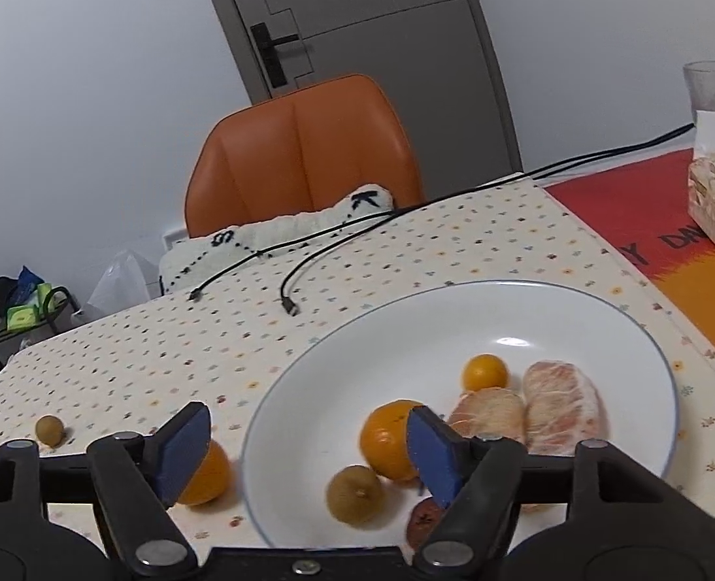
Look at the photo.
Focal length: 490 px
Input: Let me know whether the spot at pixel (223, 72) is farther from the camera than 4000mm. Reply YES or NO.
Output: NO
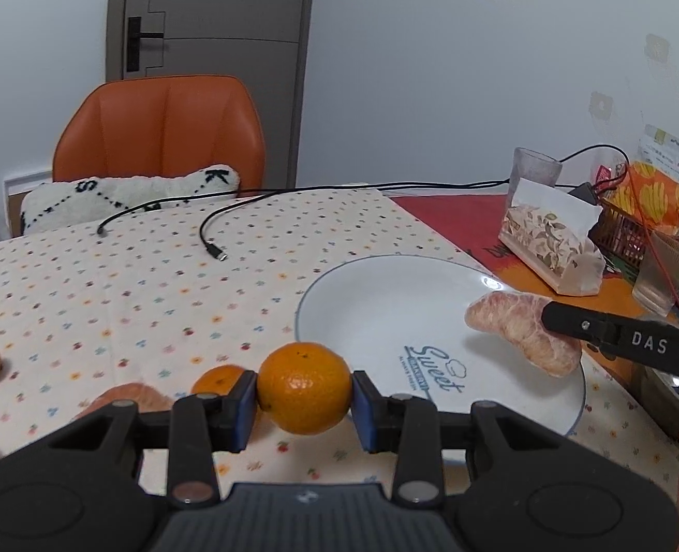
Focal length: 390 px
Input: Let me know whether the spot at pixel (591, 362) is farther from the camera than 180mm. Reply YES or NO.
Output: YES
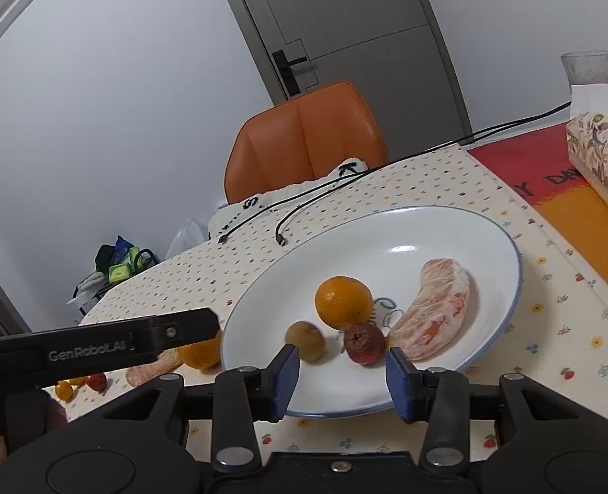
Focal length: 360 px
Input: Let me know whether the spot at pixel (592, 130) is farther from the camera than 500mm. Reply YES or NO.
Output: NO
